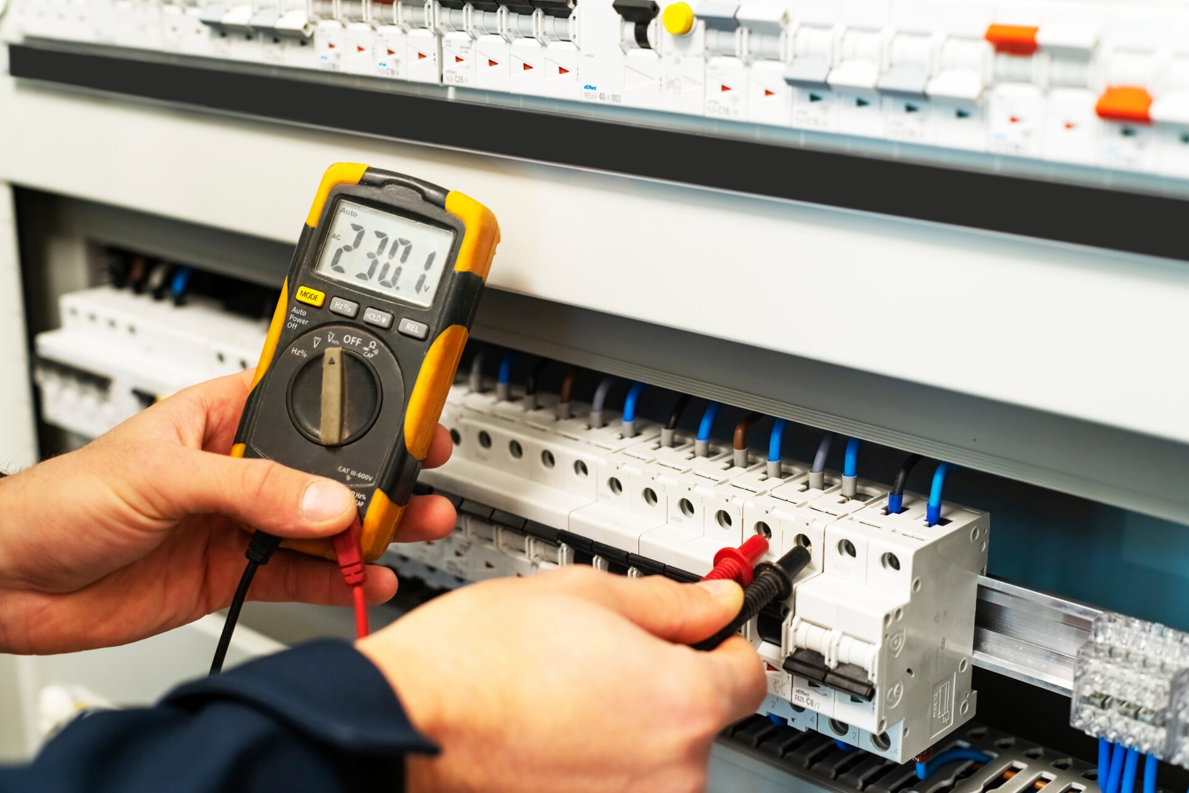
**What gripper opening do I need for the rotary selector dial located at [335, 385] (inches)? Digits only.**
1.6

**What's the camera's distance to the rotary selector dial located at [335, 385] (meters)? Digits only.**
0.573

